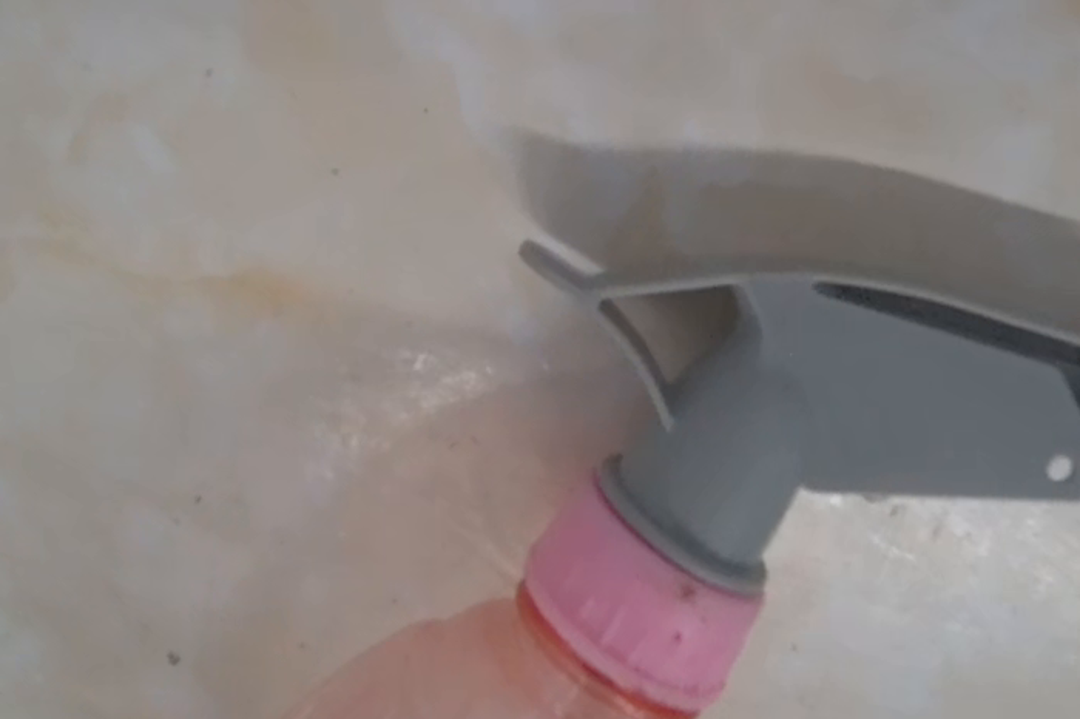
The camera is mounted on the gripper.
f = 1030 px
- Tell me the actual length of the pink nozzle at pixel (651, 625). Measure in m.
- 0.030 m
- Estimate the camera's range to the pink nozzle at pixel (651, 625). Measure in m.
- 0.133 m
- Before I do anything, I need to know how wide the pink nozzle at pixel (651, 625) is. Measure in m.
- 0.016 m
